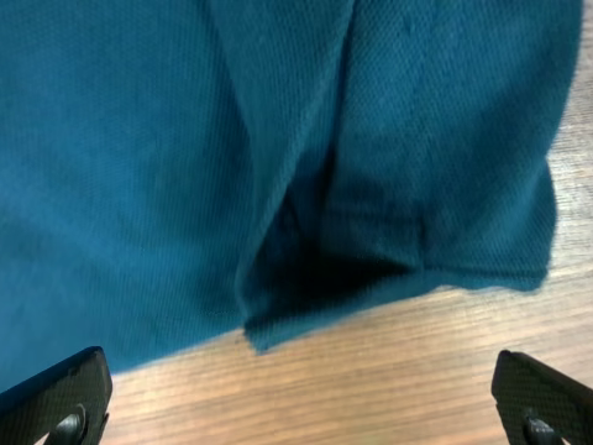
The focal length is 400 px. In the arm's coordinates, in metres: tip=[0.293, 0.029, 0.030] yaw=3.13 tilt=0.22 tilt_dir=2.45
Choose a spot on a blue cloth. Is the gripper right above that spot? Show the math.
Blue cloth: pixel (216, 166)
Spot straight below the gripper: (293, 288)
Gap right in the image: about -0.018 m
Gap up in the image: about 0.035 m
Image right, in the arm's axes = (cos(yaw), sin(yaw)) = (cos(3.13), sin(3.13)) = (-1.000, 0.012)
Image up, in the arm's axes = (-sin(yaw), cos(yaw)) = (-0.012, -1.000)
Move = gap right * image right + gap up * image up = -0.018 * (-1.000, 0.012) + 0.035 * (-0.012, -1.000) = (0.018, -0.035) m
Goal = tip + move = (0.293, 0.029) + (0.018, -0.035) = (0.311, -0.006) m
Length of the move = sqrt(0.018^2 + (-0.035)^2) = 0.039 m
Lined up (within 0.02 m)? 0.039 >= 0.02, so no
